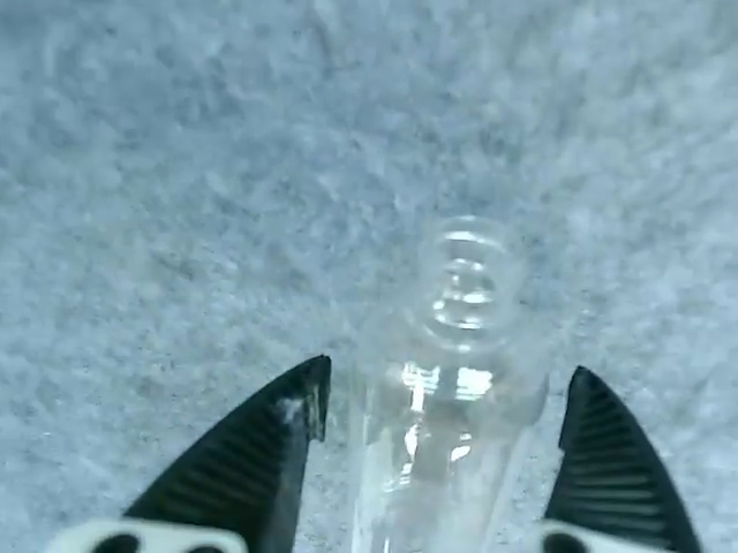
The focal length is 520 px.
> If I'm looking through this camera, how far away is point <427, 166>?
Roughly 10.7 cm.
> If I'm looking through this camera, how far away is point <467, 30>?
Roughly 9.1 cm.
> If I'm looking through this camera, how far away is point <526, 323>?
Roughly 12.3 cm.
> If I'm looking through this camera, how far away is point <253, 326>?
Roughly 14.2 cm.
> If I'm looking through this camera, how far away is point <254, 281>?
Roughly 13.2 cm.
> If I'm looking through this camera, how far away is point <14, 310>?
Roughly 15.4 cm.
